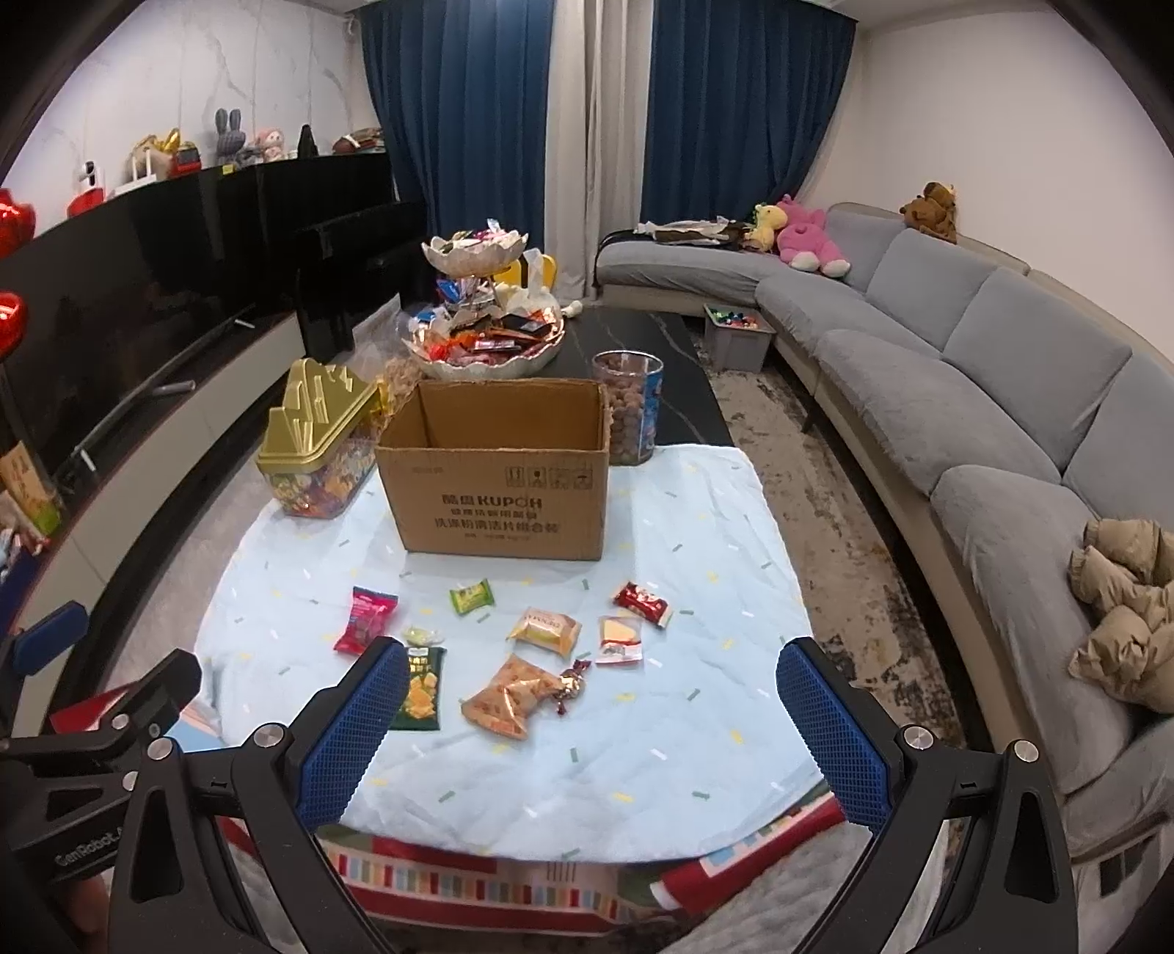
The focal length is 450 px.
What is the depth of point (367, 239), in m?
1.706
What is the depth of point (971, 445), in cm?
74.7
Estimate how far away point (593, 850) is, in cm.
27.4
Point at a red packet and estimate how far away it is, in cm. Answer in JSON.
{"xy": [373, 607], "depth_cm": 41.2}
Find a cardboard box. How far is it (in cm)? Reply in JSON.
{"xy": [486, 468], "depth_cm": 41.6}
